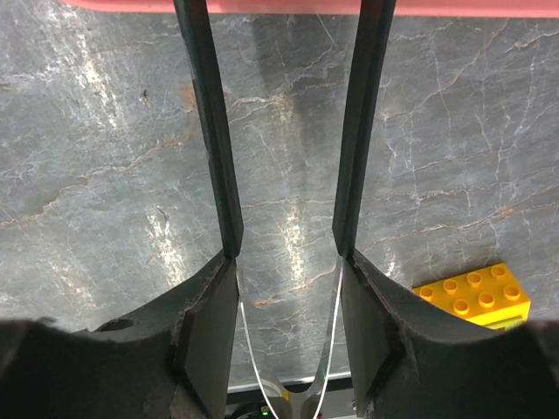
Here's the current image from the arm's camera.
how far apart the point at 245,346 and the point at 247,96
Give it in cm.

20.3 cm.

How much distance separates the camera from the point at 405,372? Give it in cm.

6.4 cm.

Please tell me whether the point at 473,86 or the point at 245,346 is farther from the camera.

The point at 245,346.

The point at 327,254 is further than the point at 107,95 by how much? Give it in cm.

7.5 cm.

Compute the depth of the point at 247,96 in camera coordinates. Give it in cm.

15.4 cm.

